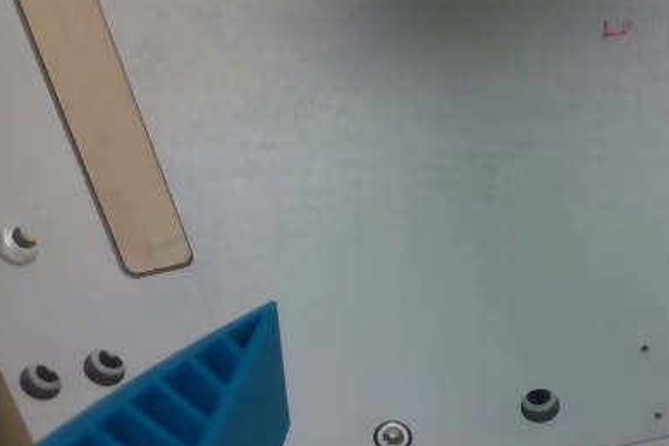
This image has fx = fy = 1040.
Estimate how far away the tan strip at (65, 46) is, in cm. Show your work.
Real span ~ 3.5 cm
Endpoints: (38, 57), (109, 29)
Span in the image = sqrt((109 - 38)**2 + (57 - 29)**2) = 76 px
Distance = focal length * real span / span in the image = 1040 * 3.5 / 76 = 47.9 cm
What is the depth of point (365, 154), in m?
0.49
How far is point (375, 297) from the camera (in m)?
0.53
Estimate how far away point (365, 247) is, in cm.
51.7
